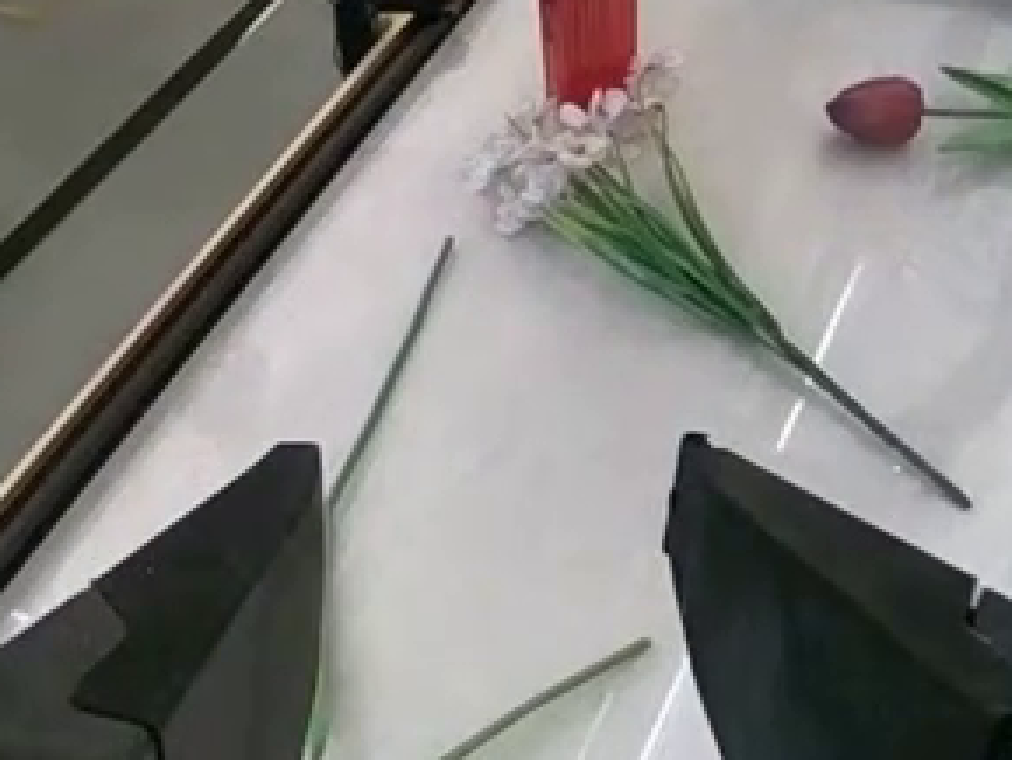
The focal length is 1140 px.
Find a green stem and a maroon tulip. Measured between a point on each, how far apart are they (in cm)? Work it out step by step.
Green stem: at (593, 670), depth ≈ 42.6 cm
Maroon tulip: at (873, 110), depth ≈ 57.7 cm
Difference across the image ≈ 29.0 cm
Depth difference = 57.7 - 42.6 = 15.1 cm
Total distance = sqrt(difference across the image^2 + depth difference^2) = sqrt(29.0^2 + 15.1^2) = 32.7 cm
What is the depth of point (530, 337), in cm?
54.2
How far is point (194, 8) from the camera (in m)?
2.377
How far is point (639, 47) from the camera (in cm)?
68.1
